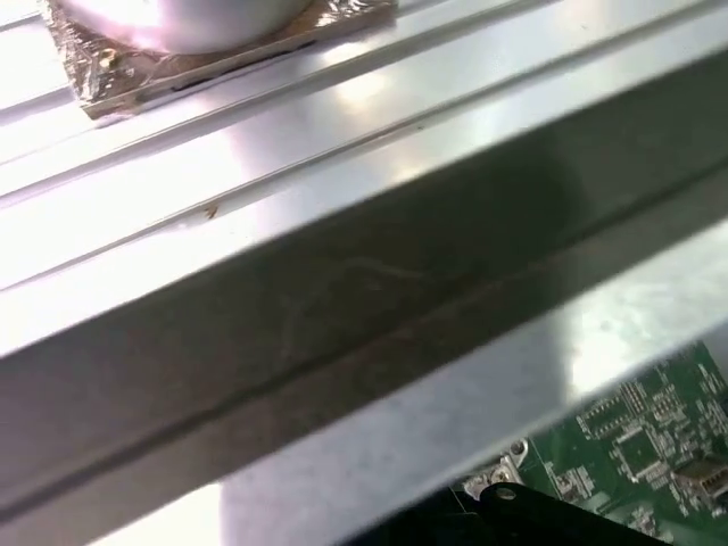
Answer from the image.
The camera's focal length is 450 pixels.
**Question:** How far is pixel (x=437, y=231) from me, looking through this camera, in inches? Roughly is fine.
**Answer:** 8 in.

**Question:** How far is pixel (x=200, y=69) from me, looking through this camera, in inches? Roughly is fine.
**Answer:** 8 in.

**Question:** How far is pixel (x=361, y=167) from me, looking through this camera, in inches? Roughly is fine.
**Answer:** 8 in.

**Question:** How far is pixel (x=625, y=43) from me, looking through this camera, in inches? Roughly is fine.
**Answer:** 9 in.

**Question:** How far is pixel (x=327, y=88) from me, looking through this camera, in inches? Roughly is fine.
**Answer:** 9 in.

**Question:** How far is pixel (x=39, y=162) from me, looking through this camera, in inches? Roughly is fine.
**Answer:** 8 in.

